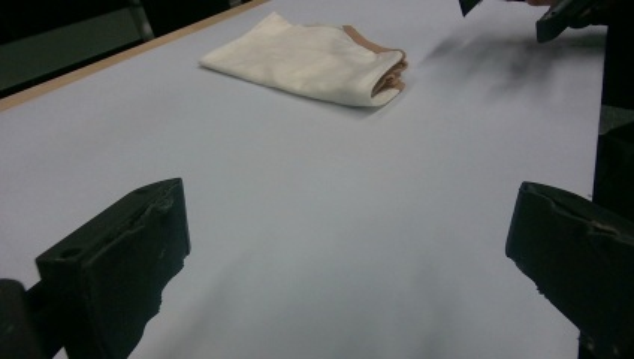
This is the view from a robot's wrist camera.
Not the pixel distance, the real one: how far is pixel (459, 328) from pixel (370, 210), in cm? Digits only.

8

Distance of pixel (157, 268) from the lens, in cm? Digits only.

7

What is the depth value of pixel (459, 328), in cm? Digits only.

14

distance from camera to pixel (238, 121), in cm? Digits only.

28

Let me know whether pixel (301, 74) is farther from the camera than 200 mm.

Yes

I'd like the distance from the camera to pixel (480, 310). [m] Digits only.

0.15

